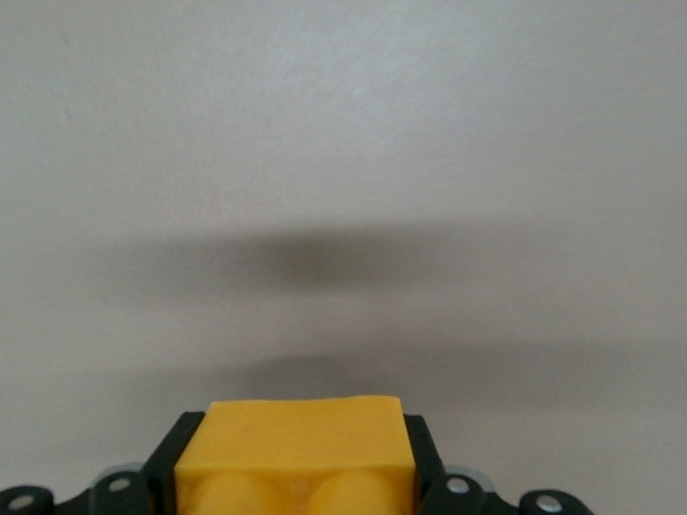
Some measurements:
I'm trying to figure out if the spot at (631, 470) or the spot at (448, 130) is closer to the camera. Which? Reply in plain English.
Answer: Closer: the spot at (448, 130)
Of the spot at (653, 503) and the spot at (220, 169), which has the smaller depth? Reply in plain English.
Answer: The spot at (220, 169) sits closer.
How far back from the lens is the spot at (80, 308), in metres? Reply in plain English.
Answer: Somewhere near 0.227 m.
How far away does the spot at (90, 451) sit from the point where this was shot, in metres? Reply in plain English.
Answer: About 0.243 m.
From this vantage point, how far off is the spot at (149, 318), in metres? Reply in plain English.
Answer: Approximately 0.228 m.
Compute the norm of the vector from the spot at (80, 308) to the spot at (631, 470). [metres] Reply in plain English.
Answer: They're about 0.291 m apart.
